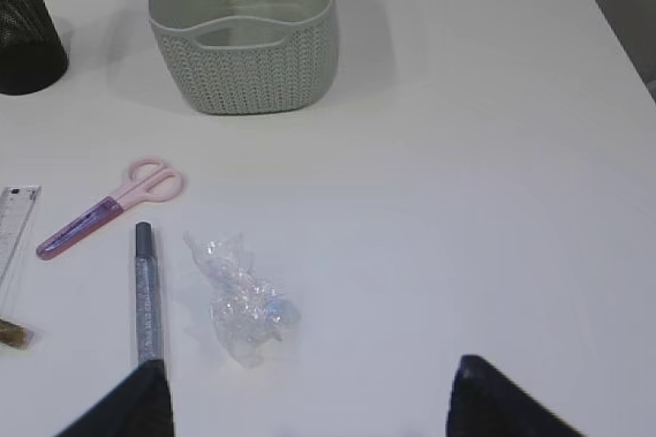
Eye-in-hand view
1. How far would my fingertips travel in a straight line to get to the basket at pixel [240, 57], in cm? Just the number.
38.0
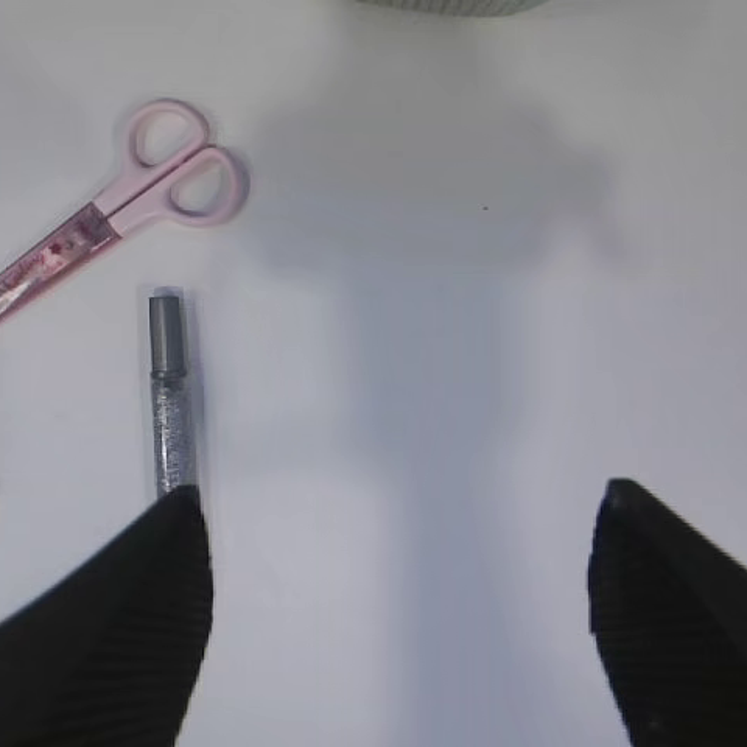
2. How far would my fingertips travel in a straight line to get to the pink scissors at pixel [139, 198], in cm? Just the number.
23.0
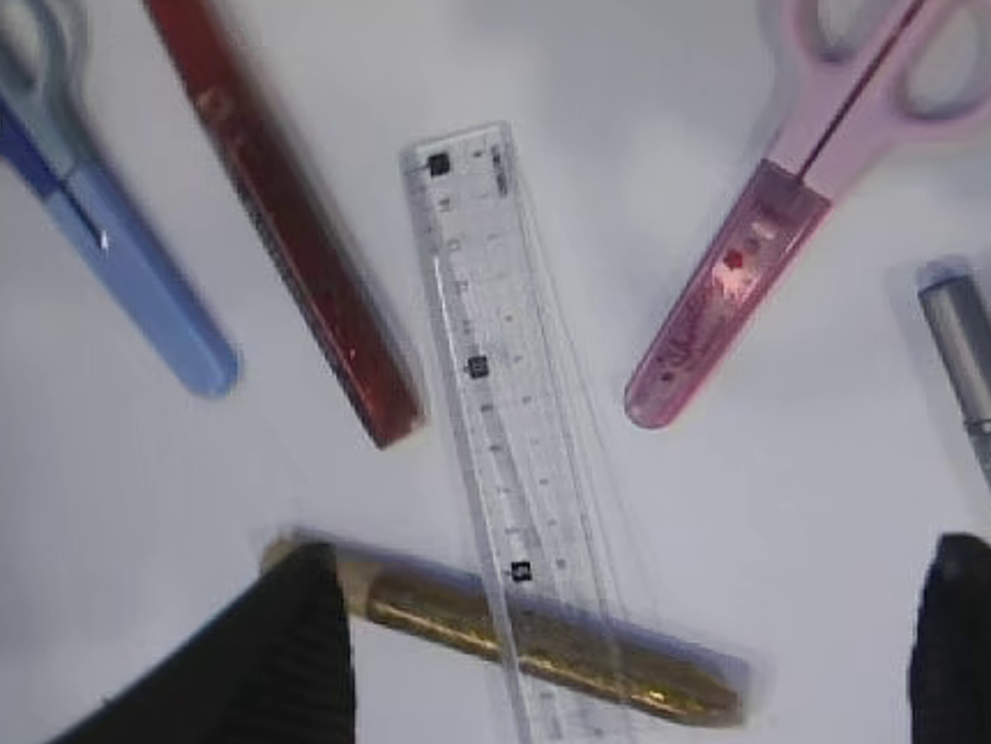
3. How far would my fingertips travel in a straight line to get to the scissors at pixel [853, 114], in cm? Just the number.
14.7
